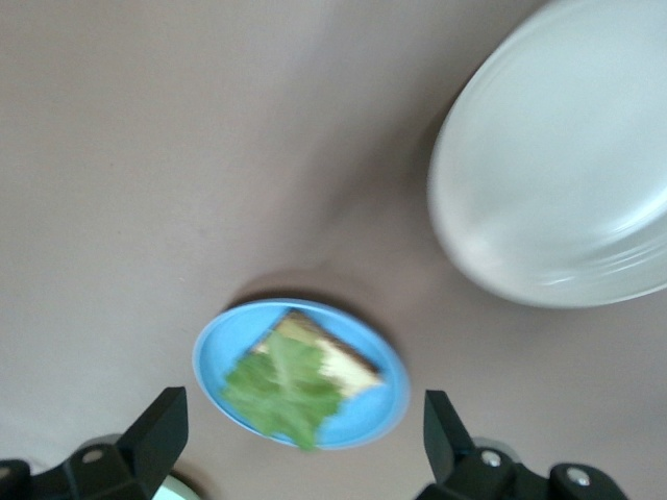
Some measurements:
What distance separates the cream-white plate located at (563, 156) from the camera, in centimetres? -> 25.7 cm
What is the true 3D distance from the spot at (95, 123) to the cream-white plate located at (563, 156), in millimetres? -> 330 mm
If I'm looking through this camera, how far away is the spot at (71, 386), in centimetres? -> 49.0 cm
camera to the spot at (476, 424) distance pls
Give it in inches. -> 16.3 in
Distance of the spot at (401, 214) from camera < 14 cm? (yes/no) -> no
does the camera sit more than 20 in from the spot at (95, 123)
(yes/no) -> no
